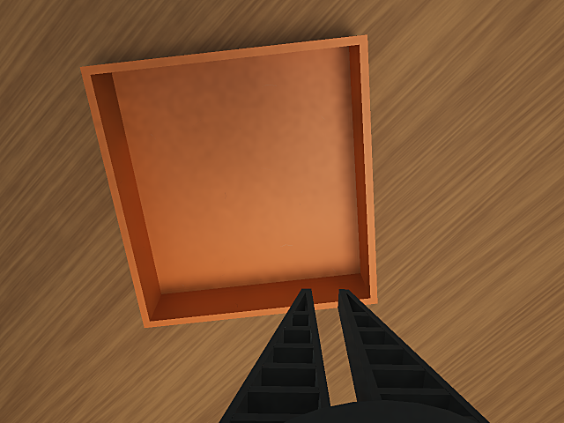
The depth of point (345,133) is 27.9 centimetres.
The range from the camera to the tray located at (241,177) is 28.7 centimetres.
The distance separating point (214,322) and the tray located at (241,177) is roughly 11.1 centimetres.
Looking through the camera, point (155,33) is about 26.0 centimetres away.
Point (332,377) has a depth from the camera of 34.6 centimetres.
